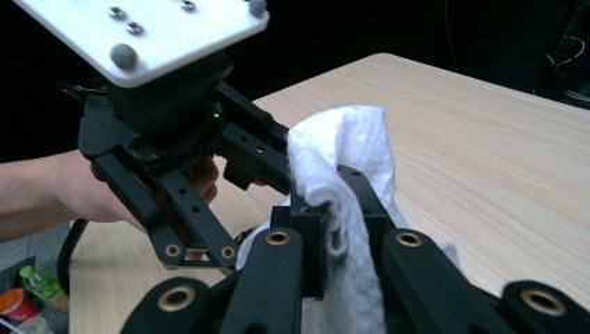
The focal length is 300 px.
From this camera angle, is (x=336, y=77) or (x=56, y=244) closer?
(x=336, y=77)

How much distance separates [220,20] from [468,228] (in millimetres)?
268

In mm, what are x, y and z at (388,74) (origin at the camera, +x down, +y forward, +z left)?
(-166, 541, -169)

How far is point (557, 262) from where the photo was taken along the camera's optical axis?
0.770ft

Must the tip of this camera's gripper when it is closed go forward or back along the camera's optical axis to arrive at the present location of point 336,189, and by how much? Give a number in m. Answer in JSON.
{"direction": "back", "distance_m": 0.036}

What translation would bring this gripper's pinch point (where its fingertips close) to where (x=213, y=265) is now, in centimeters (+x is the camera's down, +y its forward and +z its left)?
(3.7, 2.0, 4.4)

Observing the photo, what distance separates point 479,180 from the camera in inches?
12.31

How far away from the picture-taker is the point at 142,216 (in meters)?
0.123

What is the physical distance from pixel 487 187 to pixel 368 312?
29.7cm

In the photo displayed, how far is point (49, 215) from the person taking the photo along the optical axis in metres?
0.205

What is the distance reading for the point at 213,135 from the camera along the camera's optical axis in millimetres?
153

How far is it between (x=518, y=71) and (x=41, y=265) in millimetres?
1971

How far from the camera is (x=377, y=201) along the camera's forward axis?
0.083 metres

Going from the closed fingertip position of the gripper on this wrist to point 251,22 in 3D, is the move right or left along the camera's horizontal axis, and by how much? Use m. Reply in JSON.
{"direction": "left", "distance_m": 0.024}

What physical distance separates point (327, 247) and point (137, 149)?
9.7 centimetres

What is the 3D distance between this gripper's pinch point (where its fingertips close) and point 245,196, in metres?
0.241

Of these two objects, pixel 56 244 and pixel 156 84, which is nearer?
pixel 156 84

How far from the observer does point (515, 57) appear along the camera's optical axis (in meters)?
1.185

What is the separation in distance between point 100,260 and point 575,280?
40.7 cm

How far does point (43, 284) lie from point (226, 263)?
1.075 m

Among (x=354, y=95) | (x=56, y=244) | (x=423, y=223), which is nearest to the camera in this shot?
(x=423, y=223)

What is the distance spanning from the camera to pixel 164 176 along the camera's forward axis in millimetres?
135

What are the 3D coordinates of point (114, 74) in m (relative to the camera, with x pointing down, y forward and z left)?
(-0.026, 0.083, 0.050)

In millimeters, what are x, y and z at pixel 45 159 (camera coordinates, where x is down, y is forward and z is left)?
(-5, 197, 164)

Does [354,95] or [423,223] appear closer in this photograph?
[423,223]

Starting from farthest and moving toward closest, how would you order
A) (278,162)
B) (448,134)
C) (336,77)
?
(336,77), (448,134), (278,162)

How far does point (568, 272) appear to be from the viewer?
8.97 inches
